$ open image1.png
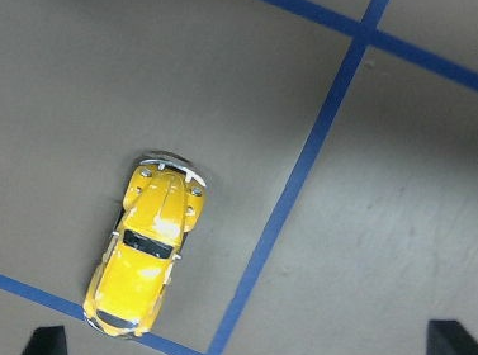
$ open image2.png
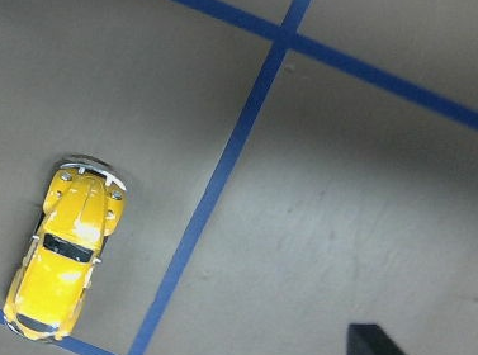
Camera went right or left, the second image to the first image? left
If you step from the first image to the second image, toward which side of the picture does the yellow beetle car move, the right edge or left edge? left edge
